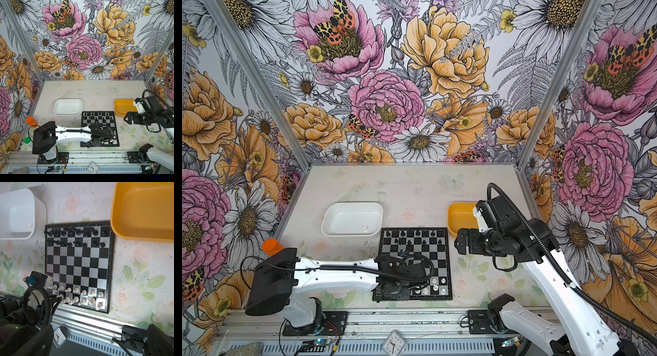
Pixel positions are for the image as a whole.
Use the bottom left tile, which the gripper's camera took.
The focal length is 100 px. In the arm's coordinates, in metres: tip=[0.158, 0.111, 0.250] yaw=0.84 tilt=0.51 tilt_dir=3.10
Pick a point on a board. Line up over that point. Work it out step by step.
Board: pixel (78, 266)
Where the gripper would land: (123, 284)
Gap right in the picture: about -0.158 m
Gap up in the picture: about 0.055 m
Picture right, in the arm's axes = (cos(yaw), sin(yaw)) = (cos(0.84), sin(0.84)) = (0.667, 0.745)
Picture up, in the arm's axes = (-sin(yaw), cos(yaw)) = (-0.745, 0.667)
Move = gap right * picture right + gap up * picture up = -0.158 * (0.667, 0.745) + 0.055 * (-0.745, 0.667) = (-0.146, -0.081) m
New position = tip + move = (0.158, 0.111) + (-0.146, -0.081) = (0.012, 0.030) m
Length of the move = sqrt((-0.146)^2 + (-0.081)^2) = 0.167 m
Lined up already (within 0.02 m)? 0.167 >= 0.02, so no
